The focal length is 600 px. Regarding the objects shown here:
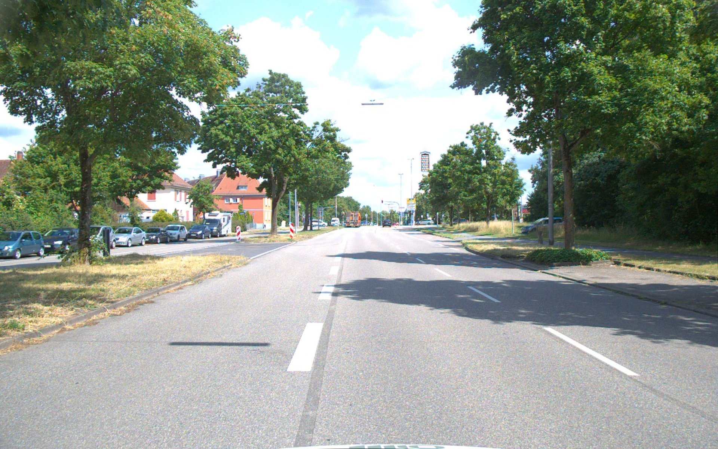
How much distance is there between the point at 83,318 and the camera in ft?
30.1

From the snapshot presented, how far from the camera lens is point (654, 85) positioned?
19065 millimetres

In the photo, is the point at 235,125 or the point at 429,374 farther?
the point at 235,125

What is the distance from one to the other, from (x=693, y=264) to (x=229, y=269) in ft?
47.9

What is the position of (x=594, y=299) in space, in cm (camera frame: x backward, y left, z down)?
(-1305, -496, 161)

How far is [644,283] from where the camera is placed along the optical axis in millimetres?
15742

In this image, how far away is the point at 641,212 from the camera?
109 ft

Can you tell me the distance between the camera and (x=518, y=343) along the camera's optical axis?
26.8 ft

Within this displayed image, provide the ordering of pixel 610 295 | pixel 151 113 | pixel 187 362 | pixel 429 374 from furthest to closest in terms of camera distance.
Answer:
pixel 151 113 > pixel 610 295 > pixel 187 362 > pixel 429 374

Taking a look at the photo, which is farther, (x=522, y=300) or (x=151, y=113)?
(x=151, y=113)

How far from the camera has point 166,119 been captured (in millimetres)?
18929

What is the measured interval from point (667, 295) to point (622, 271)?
225 inches

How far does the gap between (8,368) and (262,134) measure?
44.7 meters

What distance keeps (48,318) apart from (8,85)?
10.4 m

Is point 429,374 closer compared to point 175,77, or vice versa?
point 429,374

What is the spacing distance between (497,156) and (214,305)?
65.1m

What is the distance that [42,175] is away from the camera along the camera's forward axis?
4104 centimetres

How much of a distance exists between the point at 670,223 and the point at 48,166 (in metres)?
38.3

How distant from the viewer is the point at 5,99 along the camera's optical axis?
1983 cm

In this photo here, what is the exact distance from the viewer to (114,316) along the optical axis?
9.98 metres

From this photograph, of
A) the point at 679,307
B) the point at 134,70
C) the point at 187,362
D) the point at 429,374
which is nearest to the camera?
the point at 429,374

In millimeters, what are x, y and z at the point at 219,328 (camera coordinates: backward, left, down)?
(-9049, 2174, 1541)

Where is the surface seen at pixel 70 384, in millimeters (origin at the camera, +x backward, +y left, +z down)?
(-6003, 2931, 1548)
